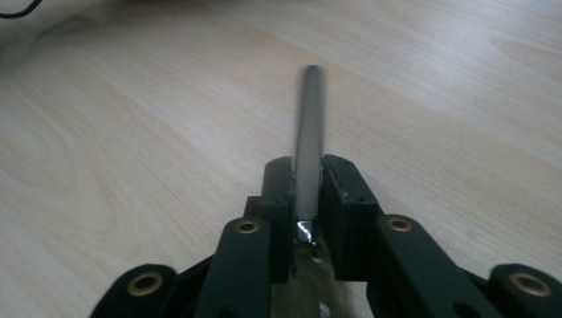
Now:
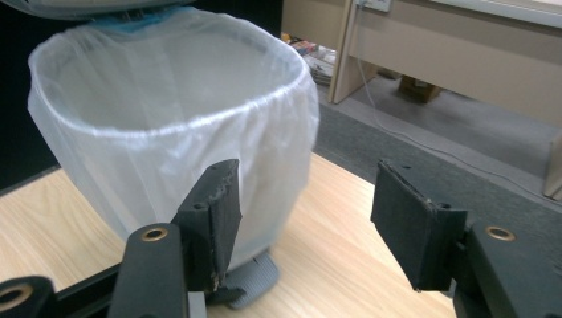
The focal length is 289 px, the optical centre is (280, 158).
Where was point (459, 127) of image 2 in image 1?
out of view
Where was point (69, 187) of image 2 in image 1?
out of view
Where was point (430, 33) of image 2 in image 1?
out of view
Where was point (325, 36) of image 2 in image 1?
out of view
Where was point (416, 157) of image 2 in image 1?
out of view
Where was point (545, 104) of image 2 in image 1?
out of view
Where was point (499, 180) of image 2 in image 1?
out of view
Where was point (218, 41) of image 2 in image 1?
out of view
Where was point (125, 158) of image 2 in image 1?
out of view
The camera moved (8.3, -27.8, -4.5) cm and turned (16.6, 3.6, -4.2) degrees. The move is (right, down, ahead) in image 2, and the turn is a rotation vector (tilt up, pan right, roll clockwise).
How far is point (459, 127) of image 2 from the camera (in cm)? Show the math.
Same point in image 1: out of view, so can't triangulate
Estimated depth: about 167.2 cm
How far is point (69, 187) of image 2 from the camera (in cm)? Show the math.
Same point in image 1: out of view, so can't triangulate
Estimated depth: about 42.8 cm
